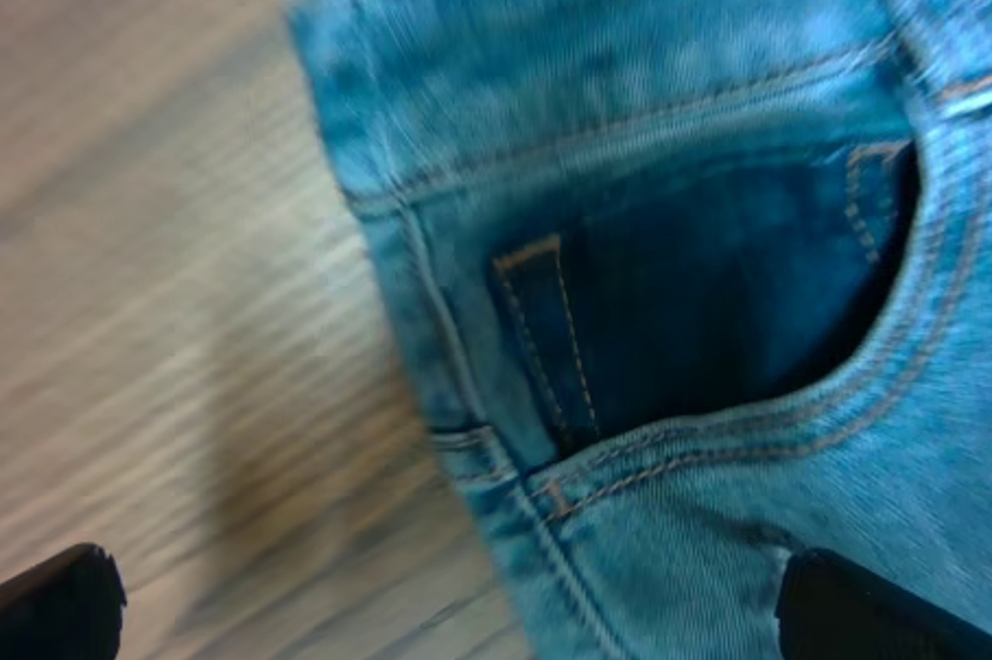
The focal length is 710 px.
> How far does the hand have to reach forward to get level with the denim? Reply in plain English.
6.1 centimetres or so.
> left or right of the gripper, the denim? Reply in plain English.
The denim? right.
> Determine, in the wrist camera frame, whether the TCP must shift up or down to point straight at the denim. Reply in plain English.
Go up.
